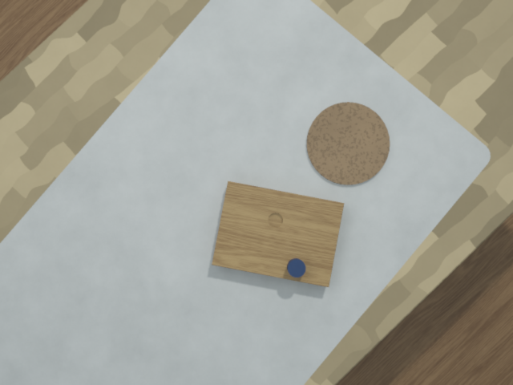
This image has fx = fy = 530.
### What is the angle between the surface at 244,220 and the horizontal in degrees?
Around 0 deg

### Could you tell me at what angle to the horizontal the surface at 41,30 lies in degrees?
Around 0 deg

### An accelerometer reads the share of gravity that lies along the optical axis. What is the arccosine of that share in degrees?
Around 3 deg

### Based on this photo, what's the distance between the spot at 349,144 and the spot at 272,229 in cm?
Around 14.2 cm

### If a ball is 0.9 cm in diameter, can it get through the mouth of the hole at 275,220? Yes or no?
Yes

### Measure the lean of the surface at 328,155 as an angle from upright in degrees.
Around 90 deg

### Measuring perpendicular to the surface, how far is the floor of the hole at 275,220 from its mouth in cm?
Around 0.3 cm

